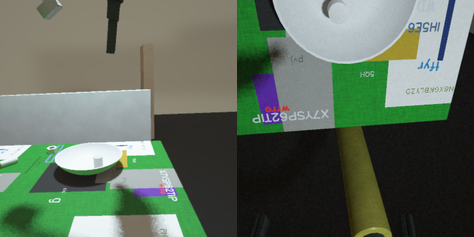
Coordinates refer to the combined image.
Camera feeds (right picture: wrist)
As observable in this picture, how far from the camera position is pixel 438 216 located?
2.20 meters

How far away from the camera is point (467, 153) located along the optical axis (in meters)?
1.83

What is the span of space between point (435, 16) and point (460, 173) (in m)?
1.82

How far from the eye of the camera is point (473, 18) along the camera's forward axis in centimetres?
91.4

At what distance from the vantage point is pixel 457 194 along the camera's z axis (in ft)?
6.80

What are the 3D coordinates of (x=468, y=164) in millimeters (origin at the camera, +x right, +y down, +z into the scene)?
(839, 345, 1896)

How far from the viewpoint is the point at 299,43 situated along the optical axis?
0.29 metres

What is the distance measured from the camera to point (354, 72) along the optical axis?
1.178 ft

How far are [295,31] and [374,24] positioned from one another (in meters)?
0.10

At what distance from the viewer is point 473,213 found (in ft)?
7.38

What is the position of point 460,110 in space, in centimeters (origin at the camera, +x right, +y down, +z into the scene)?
(65.7, -5.0, 161.0)

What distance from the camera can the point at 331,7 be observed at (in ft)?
0.93
